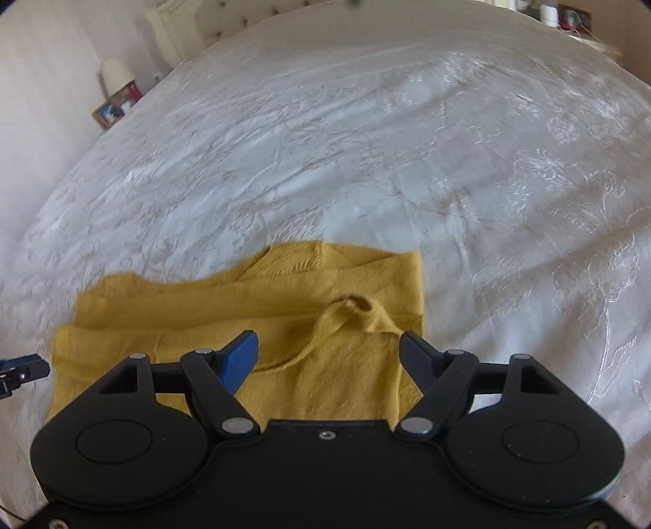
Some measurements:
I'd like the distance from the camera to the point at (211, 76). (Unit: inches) Roughly 35.0 in
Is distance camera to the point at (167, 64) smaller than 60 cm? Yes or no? No
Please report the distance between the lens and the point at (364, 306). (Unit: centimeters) Roughly 21.4 cm
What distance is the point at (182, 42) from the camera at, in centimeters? Roughly 117.3 cm
